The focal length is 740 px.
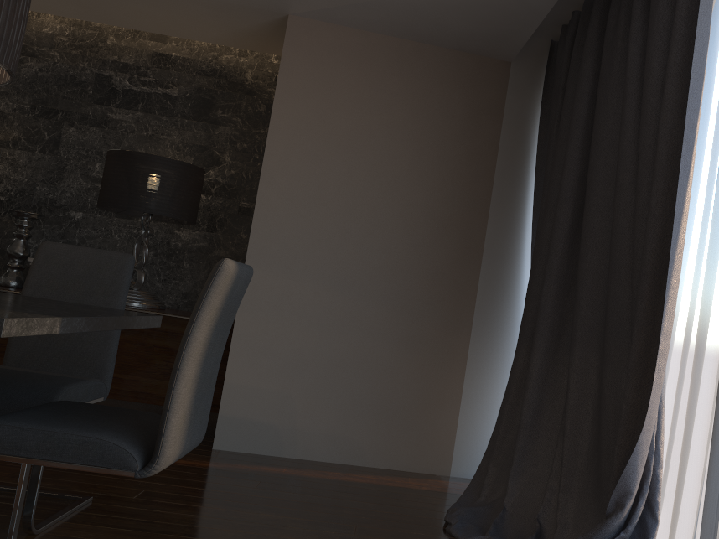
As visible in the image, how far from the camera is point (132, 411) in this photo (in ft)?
7.54

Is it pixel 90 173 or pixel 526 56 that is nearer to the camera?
pixel 526 56

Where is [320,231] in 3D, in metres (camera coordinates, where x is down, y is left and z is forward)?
(-0.22, 0.22, 4.31)

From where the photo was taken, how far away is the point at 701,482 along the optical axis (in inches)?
89.5

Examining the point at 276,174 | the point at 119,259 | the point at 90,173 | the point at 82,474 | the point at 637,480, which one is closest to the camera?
the point at 637,480

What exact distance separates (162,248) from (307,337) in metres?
1.54

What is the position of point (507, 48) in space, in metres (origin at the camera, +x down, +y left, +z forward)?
(-1.28, -0.86, 4.19)

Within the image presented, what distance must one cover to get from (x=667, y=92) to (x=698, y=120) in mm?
178

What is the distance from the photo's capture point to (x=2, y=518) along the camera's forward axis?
2.73 metres

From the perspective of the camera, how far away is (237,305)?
2.25m

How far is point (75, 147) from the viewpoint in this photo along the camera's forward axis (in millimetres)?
5358

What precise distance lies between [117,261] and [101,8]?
251 cm

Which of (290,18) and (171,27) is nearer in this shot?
(290,18)

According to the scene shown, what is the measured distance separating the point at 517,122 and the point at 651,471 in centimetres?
247

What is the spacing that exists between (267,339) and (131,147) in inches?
76.3

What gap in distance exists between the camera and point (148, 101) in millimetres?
5353

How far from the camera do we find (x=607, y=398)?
9.21 ft

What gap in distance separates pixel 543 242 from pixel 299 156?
1.52 metres

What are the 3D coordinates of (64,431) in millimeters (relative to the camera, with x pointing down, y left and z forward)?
(394, 711, 1928)

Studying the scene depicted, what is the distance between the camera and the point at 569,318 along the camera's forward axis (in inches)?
131

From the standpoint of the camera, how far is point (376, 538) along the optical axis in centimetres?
295

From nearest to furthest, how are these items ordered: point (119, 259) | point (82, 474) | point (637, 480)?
point (637, 480)
point (119, 259)
point (82, 474)

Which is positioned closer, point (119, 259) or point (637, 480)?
point (637, 480)
